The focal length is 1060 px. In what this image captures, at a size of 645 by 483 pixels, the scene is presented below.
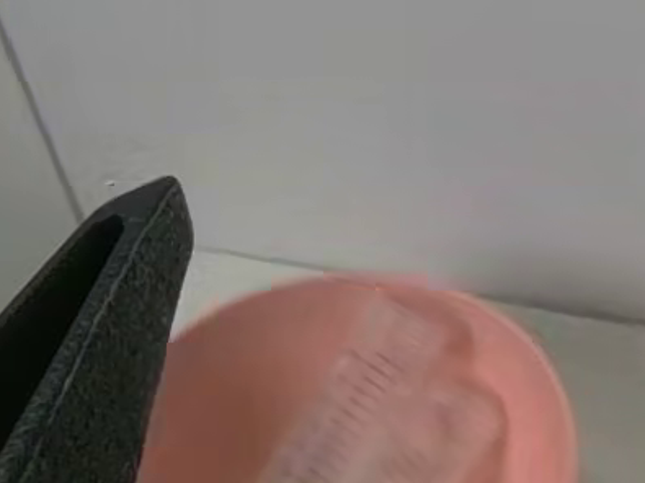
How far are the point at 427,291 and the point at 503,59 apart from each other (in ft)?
0.282

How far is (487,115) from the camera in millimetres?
388

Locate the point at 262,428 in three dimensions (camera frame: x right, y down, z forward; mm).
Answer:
(-20, 67, 390)

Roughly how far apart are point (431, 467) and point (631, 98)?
0.495 feet

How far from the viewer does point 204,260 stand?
508 mm

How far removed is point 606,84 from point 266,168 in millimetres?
155

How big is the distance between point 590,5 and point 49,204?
28.4cm

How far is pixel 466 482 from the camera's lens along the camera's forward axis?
37.6cm

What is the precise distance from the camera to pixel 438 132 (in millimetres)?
402

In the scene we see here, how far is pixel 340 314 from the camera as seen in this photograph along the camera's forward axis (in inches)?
15.11

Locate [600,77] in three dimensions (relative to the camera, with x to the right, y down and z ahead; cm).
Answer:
(9.7, -5.7, 35.7)

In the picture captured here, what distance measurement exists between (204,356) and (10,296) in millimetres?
246

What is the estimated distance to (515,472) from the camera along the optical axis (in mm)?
356

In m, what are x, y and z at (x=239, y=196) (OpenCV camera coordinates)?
(-0.033, -0.019, 0.470)

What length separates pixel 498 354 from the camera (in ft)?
1.178

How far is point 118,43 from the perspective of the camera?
0.431 metres

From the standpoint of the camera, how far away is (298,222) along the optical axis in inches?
18.48
